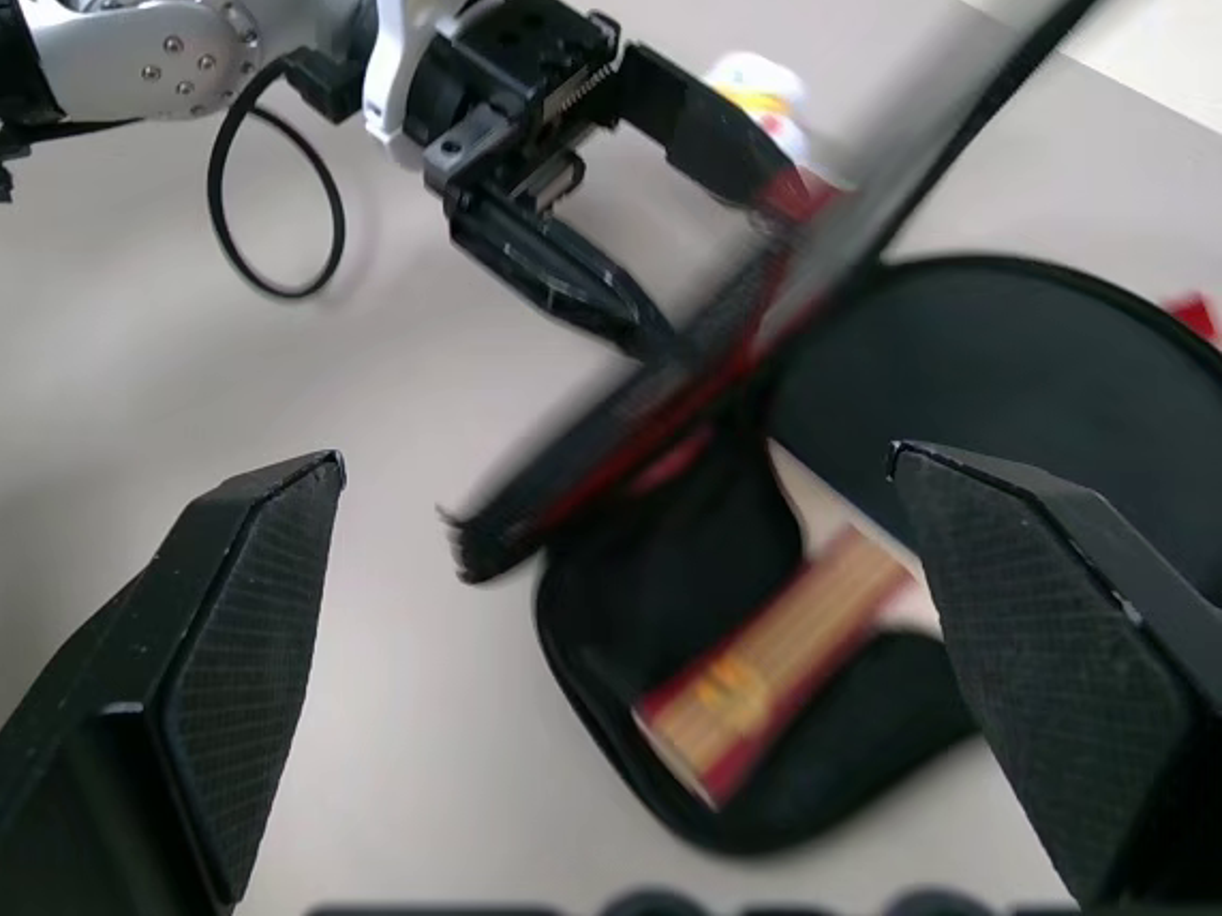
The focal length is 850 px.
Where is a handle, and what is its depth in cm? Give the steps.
Location: (795, 645)
Opposite edges: (668, 766), (888, 546)
Apparent size = sqrt((888 - 668)^2 + (766 - 546)^2) = 311 px
True size: about 10.1 cm
Distance = focal length * true size / apparent size = 850 * 10.1 / 311 = 27.6 cm
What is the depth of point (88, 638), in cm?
6.5
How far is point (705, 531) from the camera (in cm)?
28.2
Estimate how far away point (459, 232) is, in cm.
24.8
